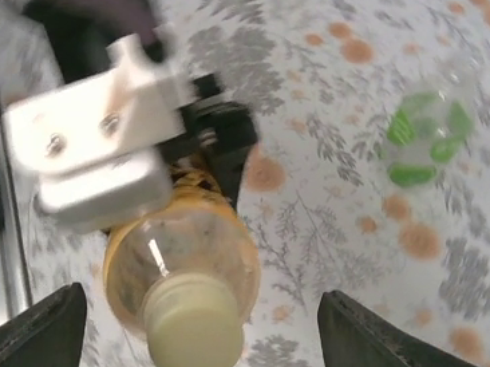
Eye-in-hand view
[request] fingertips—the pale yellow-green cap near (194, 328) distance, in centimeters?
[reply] 1.4
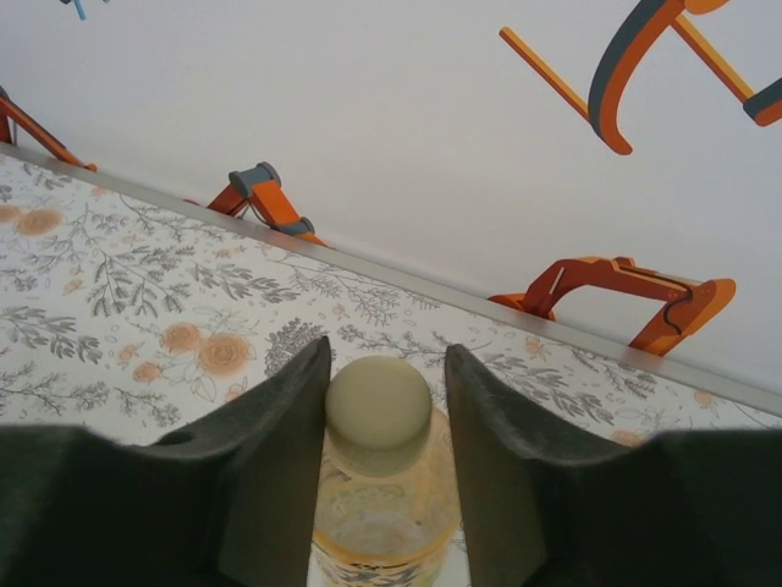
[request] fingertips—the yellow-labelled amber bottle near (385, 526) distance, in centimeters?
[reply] 5.2
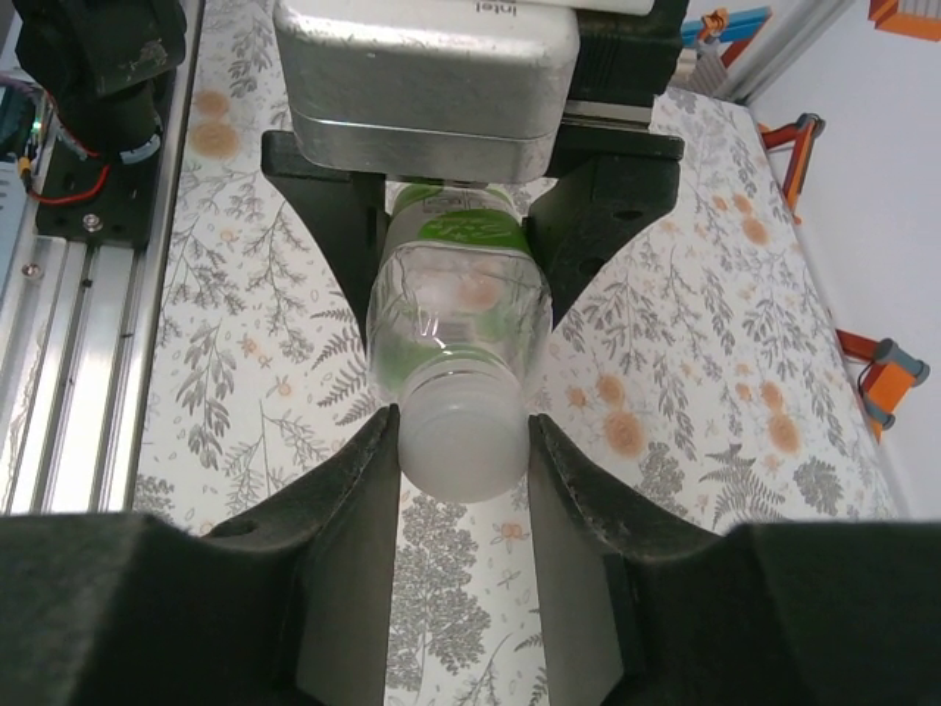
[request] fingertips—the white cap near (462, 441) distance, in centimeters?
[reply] 1.3
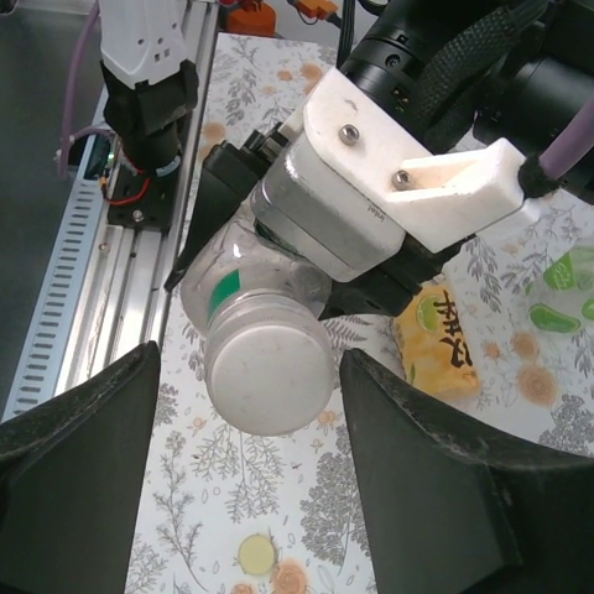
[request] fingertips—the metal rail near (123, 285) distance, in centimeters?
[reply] 38.7
